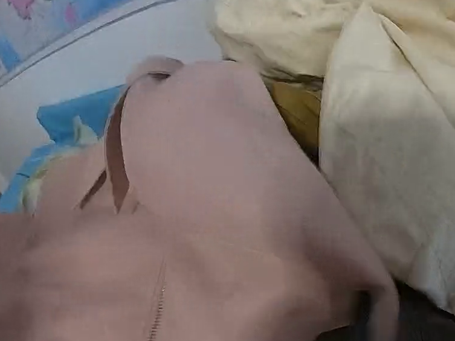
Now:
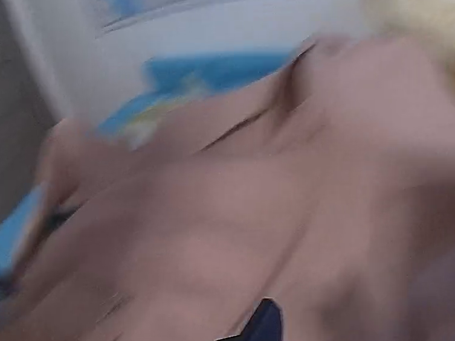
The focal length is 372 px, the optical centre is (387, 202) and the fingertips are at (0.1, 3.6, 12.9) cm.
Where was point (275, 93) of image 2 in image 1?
[109, 149]
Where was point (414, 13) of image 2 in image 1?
[235, 20]
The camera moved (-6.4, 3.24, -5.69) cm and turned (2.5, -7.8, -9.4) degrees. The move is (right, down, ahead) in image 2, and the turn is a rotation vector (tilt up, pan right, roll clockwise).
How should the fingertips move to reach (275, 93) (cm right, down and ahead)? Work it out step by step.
Same point in image 1: (109, 149)
Lens distortion: too large to triangulate
Depth: about 30.8 cm
Right of the camera: about -9.9 cm
Down from the camera: about -9.6 cm
From the fingertips = (right, down, depth) - fingertips = (-9.9, -9.6, 30.8) - (0.1, 3.6, 12.9) = (-10.0, -13.2, 17.9) cm
Between the fingers? no
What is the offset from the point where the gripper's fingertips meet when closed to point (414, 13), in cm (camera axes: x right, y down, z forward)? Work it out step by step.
Same point in image 1: (235, 20)
Lens distortion: too large to triangulate
Depth: about 25.6 cm
Right of the camera: about 2.1 cm
Down from the camera: about -14.4 cm
From the fingertips = (right, down, depth) - fingertips = (2.1, -14.4, 25.6) - (0.1, 3.6, 12.9) = (2.0, -18.0, 12.7) cm
Between the fingers? no
